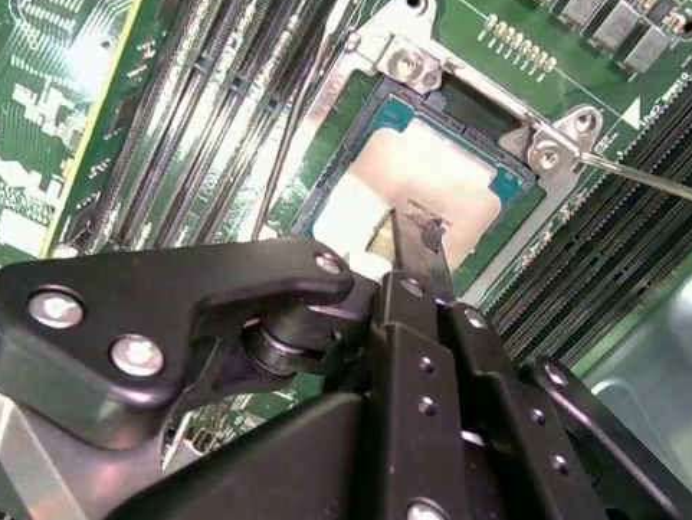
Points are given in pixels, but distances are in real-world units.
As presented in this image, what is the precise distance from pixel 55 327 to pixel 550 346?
162 mm

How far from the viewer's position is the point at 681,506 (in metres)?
0.09

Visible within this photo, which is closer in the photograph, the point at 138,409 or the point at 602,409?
the point at 138,409

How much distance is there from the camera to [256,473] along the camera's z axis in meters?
0.07

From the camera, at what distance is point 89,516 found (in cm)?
6.0

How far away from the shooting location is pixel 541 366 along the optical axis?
0.11 meters

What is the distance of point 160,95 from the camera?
152 millimetres

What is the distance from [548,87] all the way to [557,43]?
0.01 metres

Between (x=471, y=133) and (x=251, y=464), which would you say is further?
(x=471, y=133)

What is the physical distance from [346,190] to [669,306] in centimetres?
11.3

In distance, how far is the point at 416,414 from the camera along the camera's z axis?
7.9 cm

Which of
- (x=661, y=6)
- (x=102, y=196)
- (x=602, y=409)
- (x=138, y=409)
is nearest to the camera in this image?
(x=138, y=409)

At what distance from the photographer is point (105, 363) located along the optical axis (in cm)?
6.6

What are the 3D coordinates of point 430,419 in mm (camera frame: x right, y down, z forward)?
(12, 23, 79)

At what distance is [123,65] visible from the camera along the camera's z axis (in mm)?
123

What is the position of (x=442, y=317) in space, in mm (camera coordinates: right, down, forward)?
(21, 13, 123)

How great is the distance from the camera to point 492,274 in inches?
6.98

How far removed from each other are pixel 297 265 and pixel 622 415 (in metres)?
0.13

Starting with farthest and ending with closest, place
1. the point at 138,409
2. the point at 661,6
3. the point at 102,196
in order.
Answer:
the point at 102,196 → the point at 661,6 → the point at 138,409

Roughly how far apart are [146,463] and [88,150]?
0.283ft

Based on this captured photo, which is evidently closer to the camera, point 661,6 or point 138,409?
point 138,409

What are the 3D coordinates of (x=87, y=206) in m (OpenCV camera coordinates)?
(-0.069, -0.014, 0.154)
